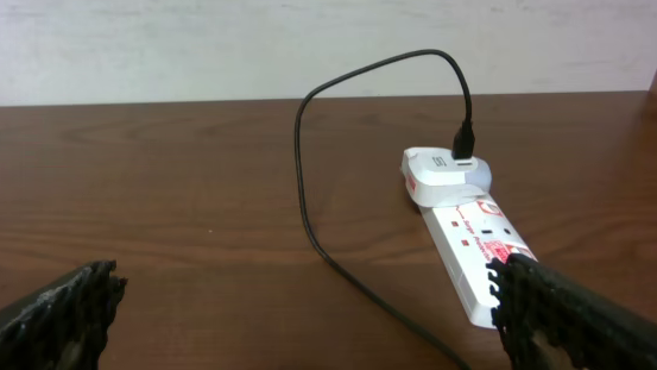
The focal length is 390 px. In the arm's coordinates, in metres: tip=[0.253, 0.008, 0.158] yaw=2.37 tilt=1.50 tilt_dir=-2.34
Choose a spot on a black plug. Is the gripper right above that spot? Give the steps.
Black plug: at (462, 148)
Going straight down, the gripper lands: below the image
Error right in the image ~ 0.141 m
Error up in the image ~ 0.236 m
Image right, in the arm's axes = (cos(yaw), sin(yaw)) = (cos(2.37), sin(2.37)) = (-0.717, 0.697)
Image up, in the arm's axes = (-sin(yaw), cos(yaw)) = (-0.697, -0.717)
Move = error right * image right + error up * image up = 0.141 * (-0.717, 0.697) + 0.236 * (-0.697, -0.717) = (-0.266, -0.071) m
New position = tip + move = (0.253, 0.008) + (-0.266, -0.071) = (-0.013, -0.063) m
Distance to move = sqrt((-0.266)**2 + (-0.071)**2) = 0.275 m
Lined up (within 0.02 m)? 0.275 >= 0.02, so no
